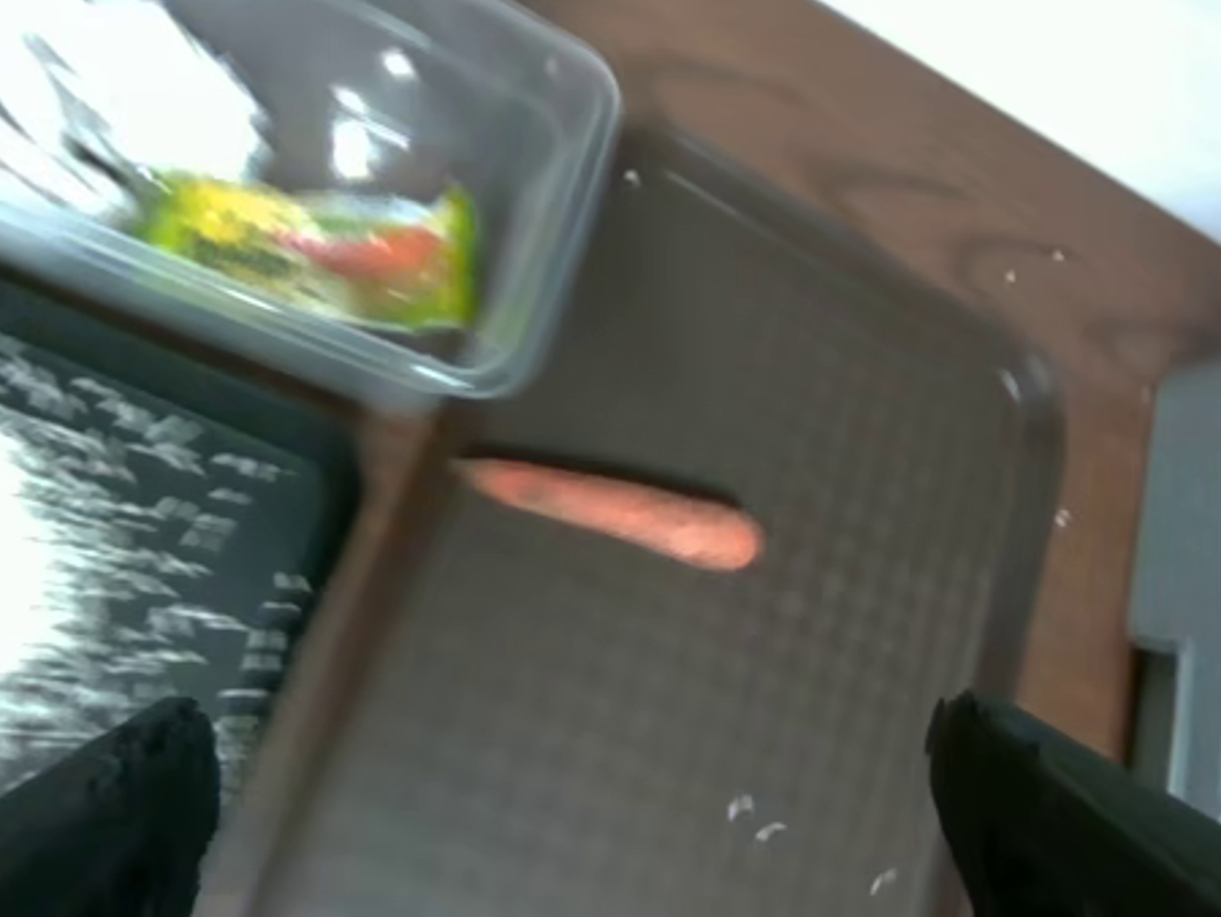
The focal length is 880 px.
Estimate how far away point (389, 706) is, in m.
0.334
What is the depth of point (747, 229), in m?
0.434
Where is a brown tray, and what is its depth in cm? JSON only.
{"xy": [606, 695], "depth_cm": 36.5}
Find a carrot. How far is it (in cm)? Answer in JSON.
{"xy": [698, 533], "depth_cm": 37.9}
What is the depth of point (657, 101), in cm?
42.9
